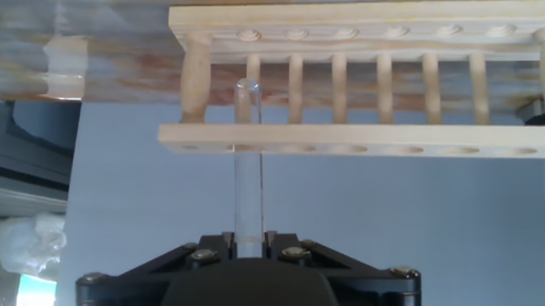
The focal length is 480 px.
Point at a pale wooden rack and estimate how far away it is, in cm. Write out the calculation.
Position in the image: (427, 32)
Edges: (375, 3), (375, 155)
Apparent span = 155 − 3 = 152 px
Physical span ≈ 8.3 cm
Depth = focal length × physical span ÷ apparent span = 480 × 8.3 ÷ 152 = 26.2 cm
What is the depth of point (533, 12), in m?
0.254
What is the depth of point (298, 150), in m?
0.264
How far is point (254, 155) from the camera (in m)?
0.251
